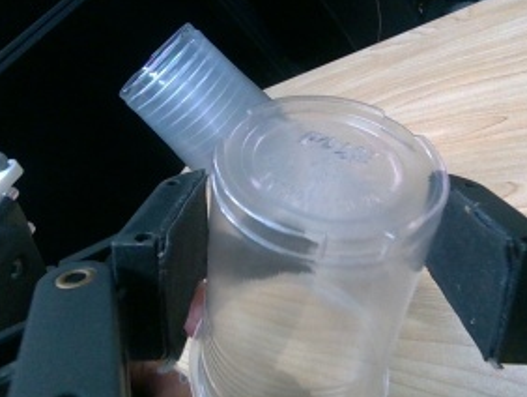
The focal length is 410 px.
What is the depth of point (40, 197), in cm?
114.3
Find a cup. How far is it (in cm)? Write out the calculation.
Position in the image: (189, 94)
Opposite edges: (159, 133), (228, 62)
Apparent size = sqrt((228 - 159)^2 + (133 - 62)^2) = 99 px
Real size ≈ 4.8 cm
Depth = focal length * real size / apparent size = 410 * 4.8 / 99 = 19.9 cm
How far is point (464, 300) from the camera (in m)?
0.09
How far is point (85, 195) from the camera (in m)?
1.22
